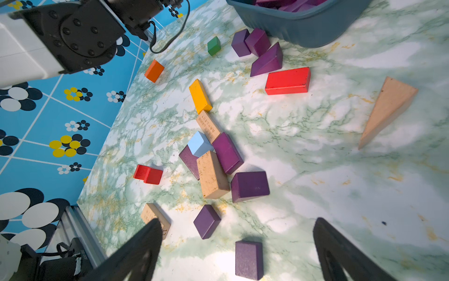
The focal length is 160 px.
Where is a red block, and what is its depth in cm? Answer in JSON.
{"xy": [290, 81], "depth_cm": 22.0}
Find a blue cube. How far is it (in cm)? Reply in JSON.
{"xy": [198, 143], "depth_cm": 25.5}
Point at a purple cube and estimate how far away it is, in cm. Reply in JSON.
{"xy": [206, 221], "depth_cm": 21.6}
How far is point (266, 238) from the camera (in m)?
0.18
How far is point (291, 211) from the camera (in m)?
0.18
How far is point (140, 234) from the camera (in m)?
0.08
